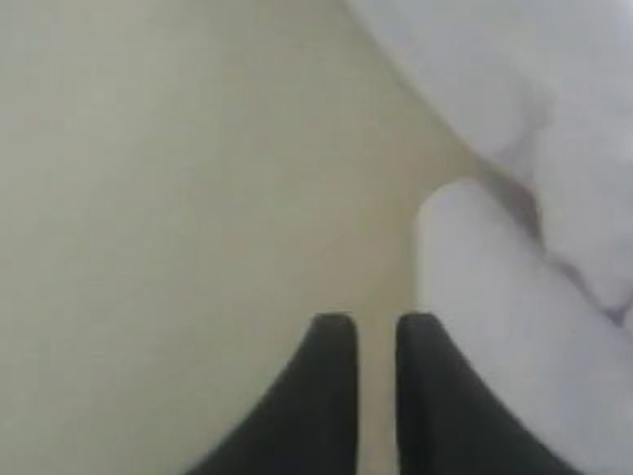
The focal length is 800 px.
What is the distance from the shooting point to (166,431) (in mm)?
272

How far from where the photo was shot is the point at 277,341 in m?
0.263

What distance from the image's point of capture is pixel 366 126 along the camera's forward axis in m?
0.252

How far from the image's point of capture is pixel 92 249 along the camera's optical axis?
10.75 inches

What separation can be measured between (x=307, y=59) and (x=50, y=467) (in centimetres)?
16.0

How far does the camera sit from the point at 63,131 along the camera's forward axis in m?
0.272

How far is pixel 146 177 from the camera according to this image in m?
0.268

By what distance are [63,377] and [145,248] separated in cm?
5.2

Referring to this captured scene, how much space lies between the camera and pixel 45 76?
0.272m

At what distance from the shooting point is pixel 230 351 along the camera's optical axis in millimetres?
266

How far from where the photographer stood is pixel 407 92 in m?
0.248

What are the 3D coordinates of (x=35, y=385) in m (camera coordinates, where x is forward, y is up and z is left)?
(0.279, -0.049, 0.093)

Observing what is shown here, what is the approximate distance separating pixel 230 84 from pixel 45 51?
6.3 centimetres

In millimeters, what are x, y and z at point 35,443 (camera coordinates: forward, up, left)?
(281, -69, 93)

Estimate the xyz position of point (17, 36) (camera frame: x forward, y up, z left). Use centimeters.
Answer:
(27.3, 6.6, 9.7)

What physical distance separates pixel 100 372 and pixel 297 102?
0.363 ft

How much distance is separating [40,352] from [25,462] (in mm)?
38

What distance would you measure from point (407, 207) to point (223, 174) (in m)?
0.060
